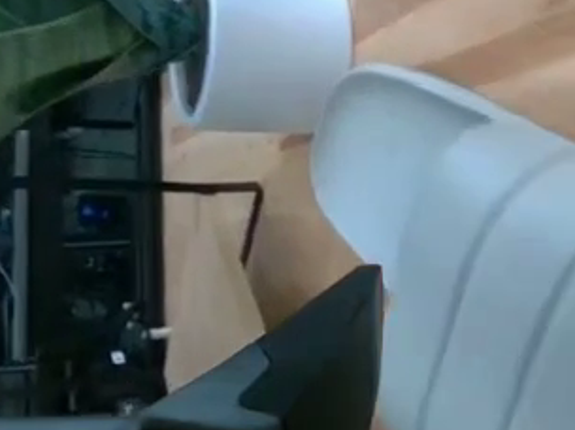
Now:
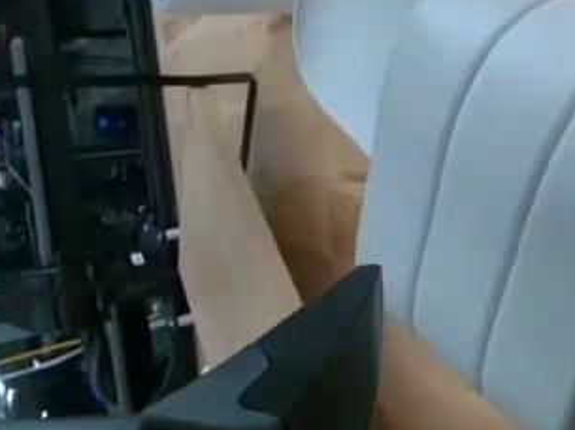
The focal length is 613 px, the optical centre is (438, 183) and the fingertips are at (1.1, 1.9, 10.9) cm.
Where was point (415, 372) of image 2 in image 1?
out of view
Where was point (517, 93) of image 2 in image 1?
[528, 244]
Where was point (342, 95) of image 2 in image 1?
[359, 223]
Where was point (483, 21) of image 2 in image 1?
[501, 177]
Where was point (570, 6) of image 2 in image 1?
[574, 167]
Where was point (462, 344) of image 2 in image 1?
out of view
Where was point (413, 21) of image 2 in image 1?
[438, 167]
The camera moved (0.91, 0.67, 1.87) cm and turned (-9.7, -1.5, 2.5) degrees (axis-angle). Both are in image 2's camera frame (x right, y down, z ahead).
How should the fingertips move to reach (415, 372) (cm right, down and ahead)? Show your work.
Match in image 1: out of view, so can't triangulate
Depth by eye: about 28.7 cm
Right of the camera = (x - centre x) * depth / focal length = (415 - 438) * 28.7 / 613 = -1.1 cm
Down from the camera = (y - centre y) * depth / focal length = (372 - 183) * 28.7 / 613 = 8.8 cm
From the fingertips = (right, down, depth) - fingertips = (-1.1, 8.8, 28.7) - (1.1, 1.9, 10.9) = (-2.2, 6.9, 17.8) cm
Between the fingers? no
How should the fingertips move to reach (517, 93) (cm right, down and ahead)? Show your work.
Match in image 1: (528, 244)
Lens distortion: small
With the camera's turn undone = (528, 244) rotated by (9.7, 1.5, -2.5) degrees = (545, 136)
Parallax in y = 136 - 93 = 43 px
Pixels from centre = 136 - 183 = -47 px
Depth = (focal length * move down - pixels from centre * move ahead) / parallax = (613 * 0.67 - (-47) * 1.87) / 43 = (410.71 - (-87.89)) / 43 = 498.6 / 43 = 11.6 cm
Right of the camera = (x - centre x) * depth / focal length = (517 - 438) * 11.6 / 613 = 1.5 cm
Down from the camera = (y - centre y) * depth / focal length = (93 - 183) * 11.6 / 613 = -1.7 cm
From the fingertips = (right, down, depth) - fingertips = (1.5, -1.7, 11.6) - (1.1, 1.9, 10.9) = (0.4, -3.6, 0.7) cm
Between the fingers? no
